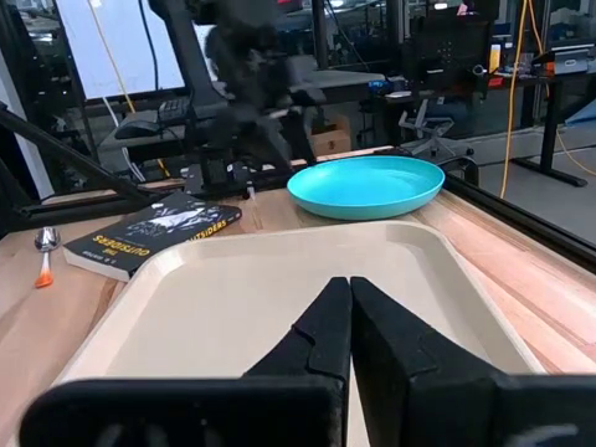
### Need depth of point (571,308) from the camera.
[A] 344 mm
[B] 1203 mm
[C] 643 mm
A

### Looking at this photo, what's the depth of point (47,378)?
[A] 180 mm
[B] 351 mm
B

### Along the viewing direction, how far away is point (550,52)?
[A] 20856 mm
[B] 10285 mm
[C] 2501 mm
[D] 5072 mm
C

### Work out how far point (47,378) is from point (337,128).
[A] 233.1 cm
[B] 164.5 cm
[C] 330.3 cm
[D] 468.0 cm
C

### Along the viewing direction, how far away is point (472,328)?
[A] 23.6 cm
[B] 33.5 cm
B

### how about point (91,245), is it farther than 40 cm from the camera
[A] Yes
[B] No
A

